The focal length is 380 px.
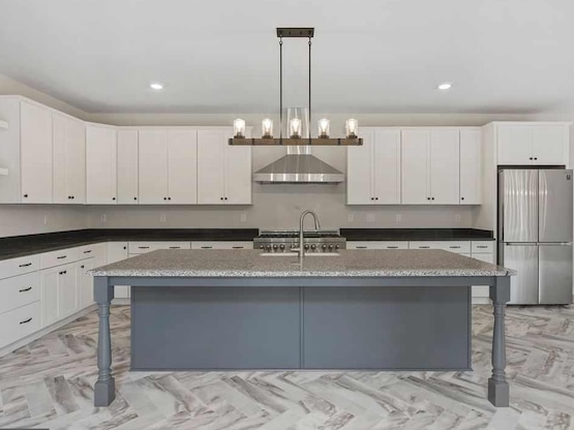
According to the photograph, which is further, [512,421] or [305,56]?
[305,56]

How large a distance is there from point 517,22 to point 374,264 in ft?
6.86

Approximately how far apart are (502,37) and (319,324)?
8.90 feet

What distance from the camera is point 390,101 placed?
4868 millimetres

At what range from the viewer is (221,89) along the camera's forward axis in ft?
14.5

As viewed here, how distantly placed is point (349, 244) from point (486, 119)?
2.82 m

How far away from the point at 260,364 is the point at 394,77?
308cm

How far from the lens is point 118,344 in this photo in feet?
11.7

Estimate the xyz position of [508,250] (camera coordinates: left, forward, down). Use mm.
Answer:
(-2846, 4808, 458)

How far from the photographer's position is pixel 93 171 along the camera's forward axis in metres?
5.13

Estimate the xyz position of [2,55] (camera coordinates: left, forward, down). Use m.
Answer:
(2.58, 3.52, -1.45)

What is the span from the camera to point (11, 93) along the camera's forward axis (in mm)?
4204

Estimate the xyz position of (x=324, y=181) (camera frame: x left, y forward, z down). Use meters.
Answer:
(-0.48, 4.86, -0.43)

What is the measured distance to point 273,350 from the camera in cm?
294

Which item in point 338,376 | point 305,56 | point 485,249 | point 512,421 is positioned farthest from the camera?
point 485,249

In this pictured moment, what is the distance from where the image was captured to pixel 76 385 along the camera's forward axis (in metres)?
2.80

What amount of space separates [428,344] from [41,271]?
364 cm

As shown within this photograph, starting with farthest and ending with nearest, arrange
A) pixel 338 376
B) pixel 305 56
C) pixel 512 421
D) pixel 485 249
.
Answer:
pixel 485 249
pixel 305 56
pixel 338 376
pixel 512 421

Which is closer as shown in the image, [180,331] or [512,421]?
[512,421]

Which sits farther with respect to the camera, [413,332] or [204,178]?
[204,178]

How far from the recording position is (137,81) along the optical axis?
13.7ft

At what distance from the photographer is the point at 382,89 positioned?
4.35 meters

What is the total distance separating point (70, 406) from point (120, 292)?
2765 millimetres
